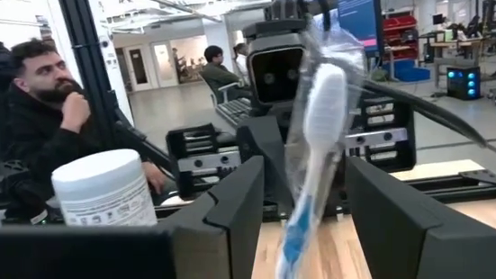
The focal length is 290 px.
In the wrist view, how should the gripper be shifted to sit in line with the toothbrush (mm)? 6 right and 23 up
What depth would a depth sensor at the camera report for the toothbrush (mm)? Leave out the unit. 100
